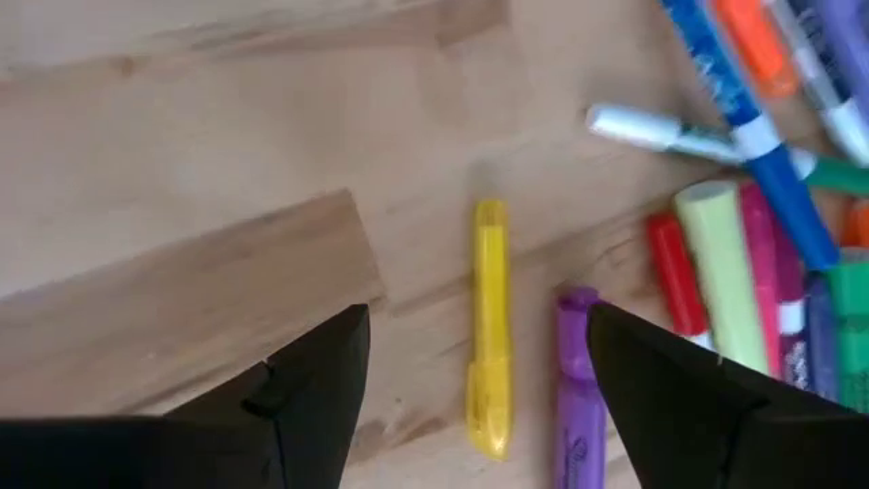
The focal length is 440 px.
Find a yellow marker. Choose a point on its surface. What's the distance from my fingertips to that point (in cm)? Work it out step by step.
Where the fingertips would meet: at (486, 318), depth ≈ 10.9 cm
Yellow marker: at (490, 326), depth ≈ 14.5 cm
Forward = object depth - fingertip depth = 14.5 - 10.9 = 3.6 cm
Right of the fingertips ≈ 0.5 cm
Down from the fingertips ≈ 0.9 cm
Distance = √(forward² + right² + down²) = √(3.6² + 0.5² + 0.9²) = 3.7 cm
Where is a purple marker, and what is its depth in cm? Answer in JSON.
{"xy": [579, 387], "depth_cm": 15.1}
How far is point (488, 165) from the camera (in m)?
0.14
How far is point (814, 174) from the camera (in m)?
0.16
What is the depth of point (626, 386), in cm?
8.7
